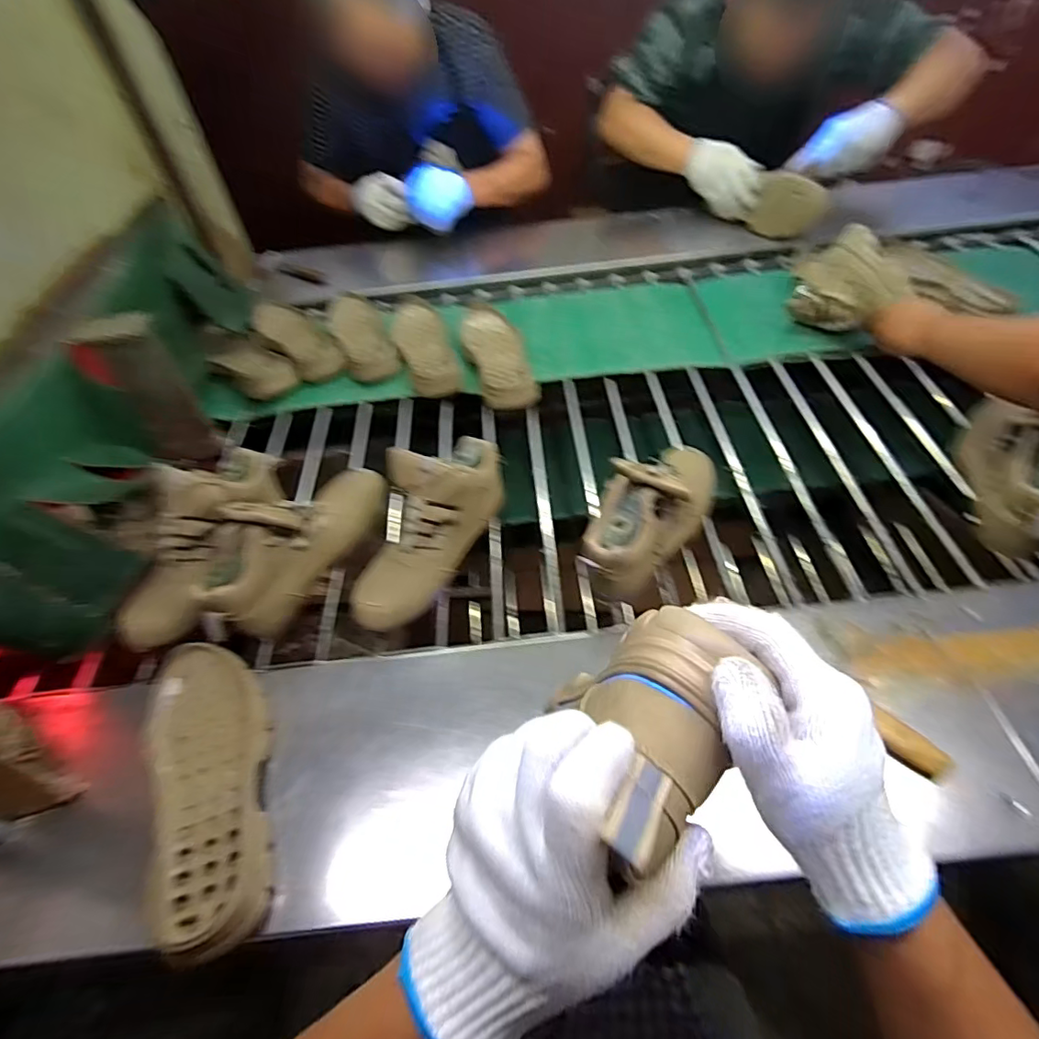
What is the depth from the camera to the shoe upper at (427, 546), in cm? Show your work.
Opposite edges: (461, 439), (414, 620)
Real size across the line of sight ≈ 22.2 cm
Apparent size = √((461 − 414)² + (620 − 439)²) = 187 px
Focal length ≈ 550 px
Distance = focal length × real size ÷ apparent size = 550 × 22.2 ÷ 187 = 65.3 cm
